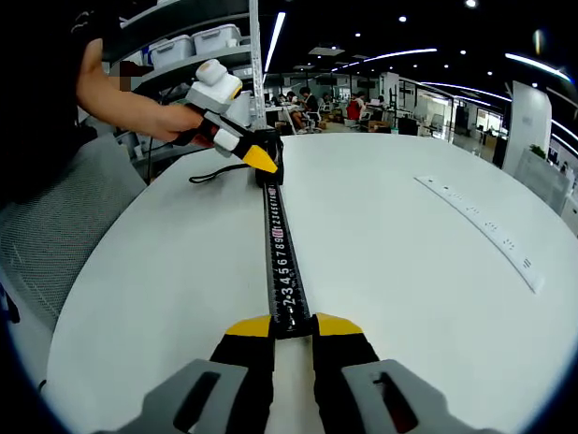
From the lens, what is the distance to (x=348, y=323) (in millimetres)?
88

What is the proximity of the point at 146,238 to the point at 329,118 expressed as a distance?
5.909m

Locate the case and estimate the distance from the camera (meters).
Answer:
(275, 176), 0.293 meters

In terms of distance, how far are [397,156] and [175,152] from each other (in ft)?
3.878

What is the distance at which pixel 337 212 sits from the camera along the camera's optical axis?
0.231 m

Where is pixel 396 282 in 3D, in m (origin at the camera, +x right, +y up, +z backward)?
(0.088, -0.054, -0.139)

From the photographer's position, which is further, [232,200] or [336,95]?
[336,95]

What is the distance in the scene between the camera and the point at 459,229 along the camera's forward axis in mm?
182

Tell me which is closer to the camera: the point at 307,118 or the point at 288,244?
the point at 288,244

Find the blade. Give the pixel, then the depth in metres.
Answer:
(281, 257), 0.159 metres

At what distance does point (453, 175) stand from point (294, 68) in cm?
634.7

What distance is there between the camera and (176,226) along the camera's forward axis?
0.763 ft

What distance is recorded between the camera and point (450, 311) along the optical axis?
0.103 m

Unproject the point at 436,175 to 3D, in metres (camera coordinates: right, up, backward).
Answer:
(0.310, 0.091, -0.327)

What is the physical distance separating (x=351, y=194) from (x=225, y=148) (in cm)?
18.6

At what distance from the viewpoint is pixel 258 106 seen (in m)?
0.984

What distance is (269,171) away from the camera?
266 mm

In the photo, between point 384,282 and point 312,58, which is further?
point 312,58

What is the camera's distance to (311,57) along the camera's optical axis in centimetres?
459.3
